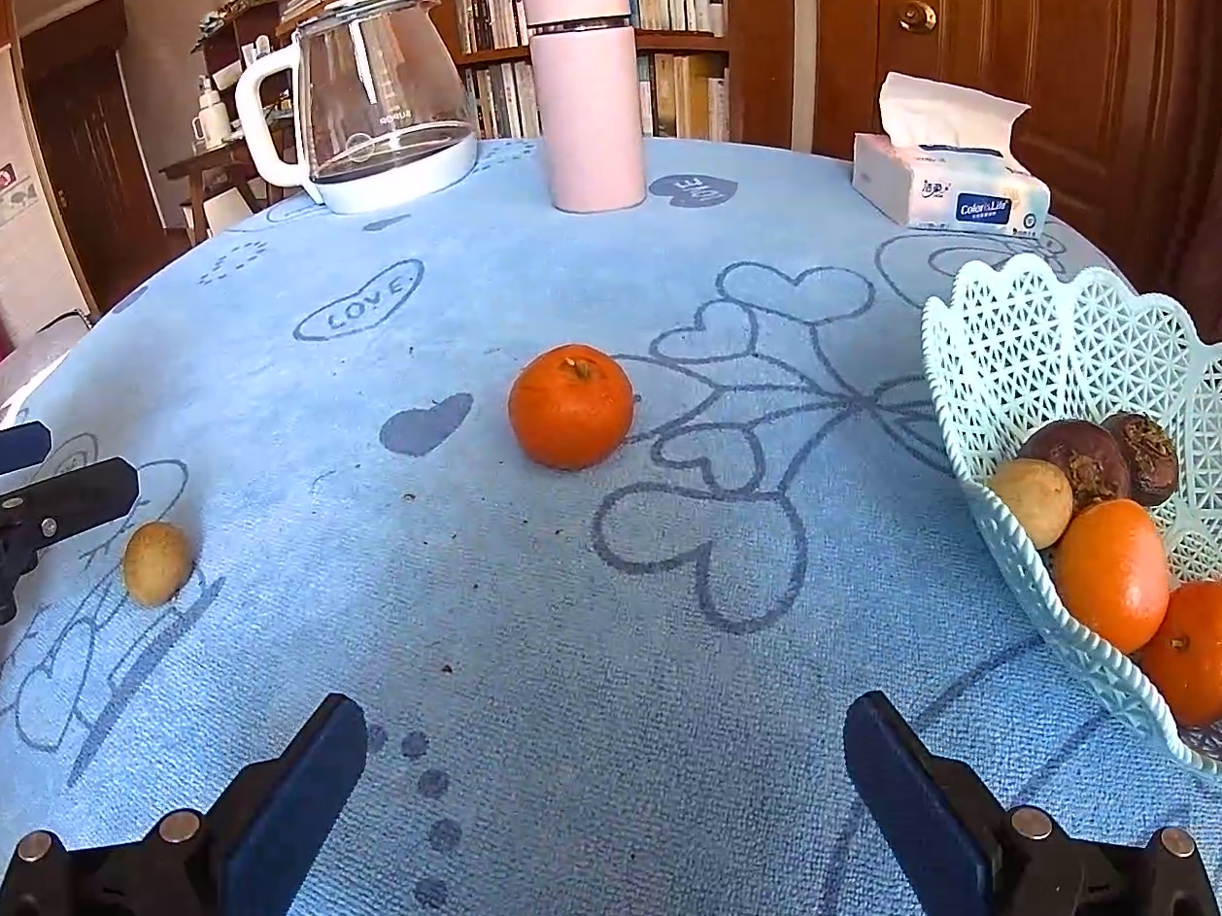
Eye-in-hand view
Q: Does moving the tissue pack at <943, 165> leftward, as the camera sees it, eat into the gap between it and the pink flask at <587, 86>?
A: yes
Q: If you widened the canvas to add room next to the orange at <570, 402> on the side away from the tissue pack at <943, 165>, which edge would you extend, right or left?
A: left
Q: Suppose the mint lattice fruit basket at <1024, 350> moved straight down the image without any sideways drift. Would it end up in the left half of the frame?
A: no
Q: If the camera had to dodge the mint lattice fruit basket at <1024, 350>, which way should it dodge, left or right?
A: left
